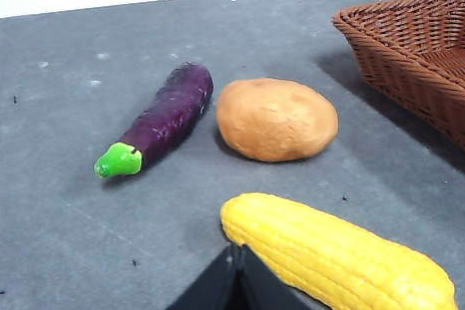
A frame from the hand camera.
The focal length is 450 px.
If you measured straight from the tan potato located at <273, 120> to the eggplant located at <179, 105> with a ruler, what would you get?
Taking depth into account, the tan potato located at <273, 120> and the eggplant located at <179, 105> are 8.6 cm apart.
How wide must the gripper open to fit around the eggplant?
The true width of the eggplant is 3.7 cm.
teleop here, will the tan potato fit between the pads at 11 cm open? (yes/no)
yes
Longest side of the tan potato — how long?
At its longest, the tan potato measures roughly 8.9 cm.
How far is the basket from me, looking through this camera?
From where the picture was taken, the basket is about 48.7 cm away.
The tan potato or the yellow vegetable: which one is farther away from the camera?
For the tan potato versus the yellow vegetable, the deeper object is the tan potato.
